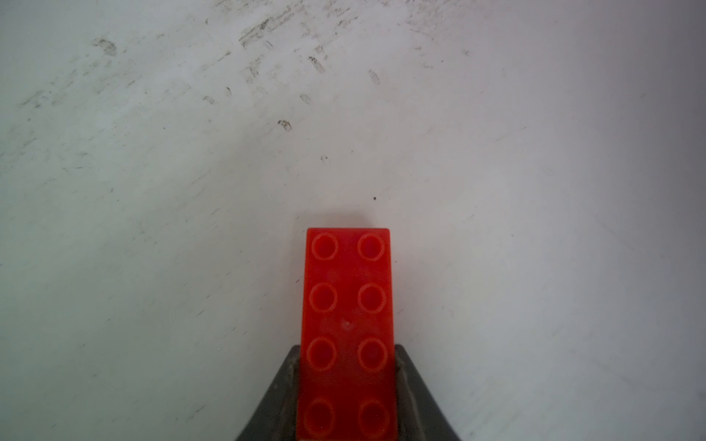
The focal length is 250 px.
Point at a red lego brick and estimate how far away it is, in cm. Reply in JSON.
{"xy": [346, 406], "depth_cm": 7.9}
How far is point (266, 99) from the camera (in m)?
0.136
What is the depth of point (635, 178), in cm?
10.9
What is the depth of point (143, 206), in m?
0.124
